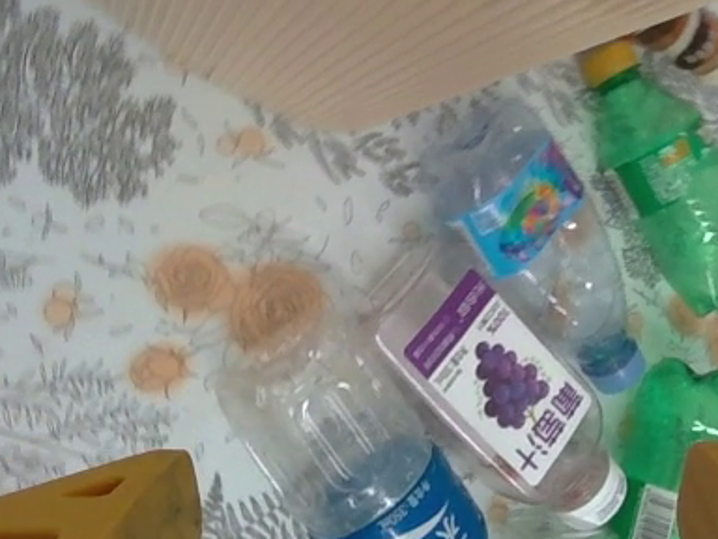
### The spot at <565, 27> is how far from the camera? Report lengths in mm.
180 millimetres.

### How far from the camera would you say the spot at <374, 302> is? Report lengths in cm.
It's roughly 33.3 centimetres from the lens.

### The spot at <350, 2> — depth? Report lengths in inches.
The depth is 8.1 inches.

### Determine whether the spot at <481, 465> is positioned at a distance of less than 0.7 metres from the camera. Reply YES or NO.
YES.

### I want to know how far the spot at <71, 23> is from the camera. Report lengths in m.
Approximately 0.311 metres.

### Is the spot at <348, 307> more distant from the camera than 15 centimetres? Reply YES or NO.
YES.

